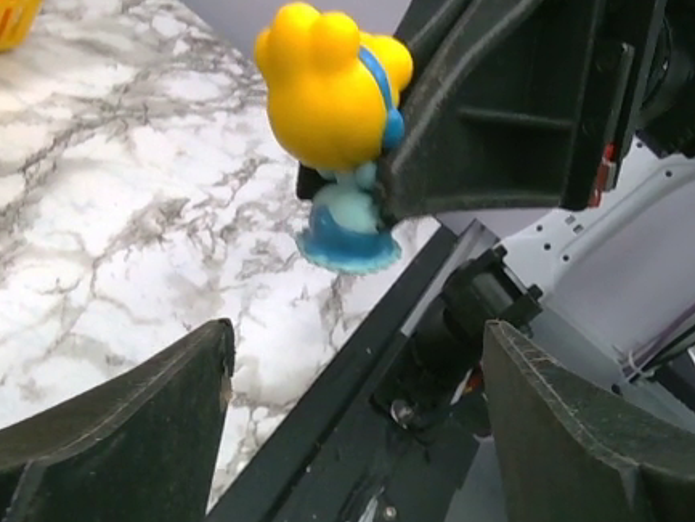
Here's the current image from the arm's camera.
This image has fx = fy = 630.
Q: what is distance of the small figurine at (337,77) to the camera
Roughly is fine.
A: It's about 121 mm away.
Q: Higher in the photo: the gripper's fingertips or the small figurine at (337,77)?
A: The small figurine at (337,77) is higher in the photo.
